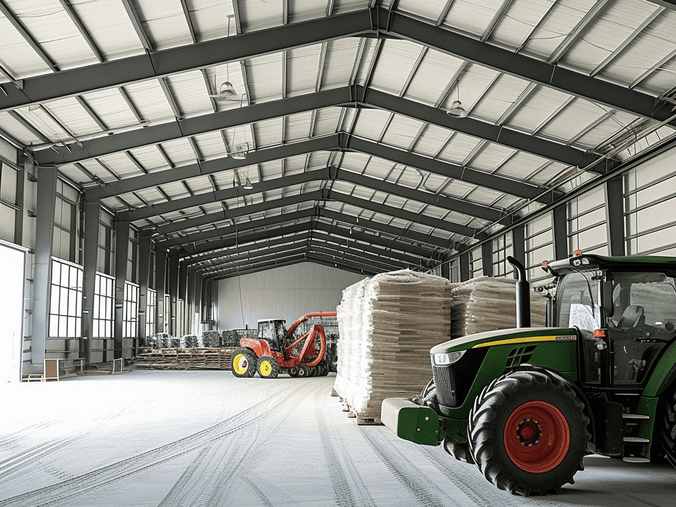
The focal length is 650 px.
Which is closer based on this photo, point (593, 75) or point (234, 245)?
point (593, 75)

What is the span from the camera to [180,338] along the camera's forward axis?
118 ft

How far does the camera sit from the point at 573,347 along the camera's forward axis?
20.6 feet

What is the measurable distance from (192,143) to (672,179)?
1576 centimetres

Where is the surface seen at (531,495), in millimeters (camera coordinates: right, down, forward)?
(1738, 2176, 5813)

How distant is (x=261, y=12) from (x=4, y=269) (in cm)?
1218

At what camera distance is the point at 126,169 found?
2569 cm

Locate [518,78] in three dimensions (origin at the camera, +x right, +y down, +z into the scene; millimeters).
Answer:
(4719, -4556, 16857)

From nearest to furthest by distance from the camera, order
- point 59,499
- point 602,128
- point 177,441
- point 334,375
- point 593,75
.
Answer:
point 59,499
point 177,441
point 593,75
point 602,128
point 334,375

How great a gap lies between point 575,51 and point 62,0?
11.2 metres

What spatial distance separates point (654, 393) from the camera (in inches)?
237

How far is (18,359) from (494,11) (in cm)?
1762

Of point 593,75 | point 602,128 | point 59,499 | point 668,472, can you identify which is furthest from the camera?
point 602,128

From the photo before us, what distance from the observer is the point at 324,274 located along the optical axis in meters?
55.2

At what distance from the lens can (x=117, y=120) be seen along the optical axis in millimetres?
20513

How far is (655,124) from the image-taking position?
635 inches

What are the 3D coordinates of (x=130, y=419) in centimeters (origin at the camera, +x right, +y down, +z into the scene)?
(-376, 302, 1198)

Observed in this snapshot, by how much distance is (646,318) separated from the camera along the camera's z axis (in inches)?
248

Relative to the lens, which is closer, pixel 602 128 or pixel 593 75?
pixel 593 75

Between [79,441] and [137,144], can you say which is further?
[137,144]

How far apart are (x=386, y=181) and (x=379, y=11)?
1359 centimetres

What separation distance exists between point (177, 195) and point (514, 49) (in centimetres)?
1939

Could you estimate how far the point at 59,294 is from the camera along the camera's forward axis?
987 inches
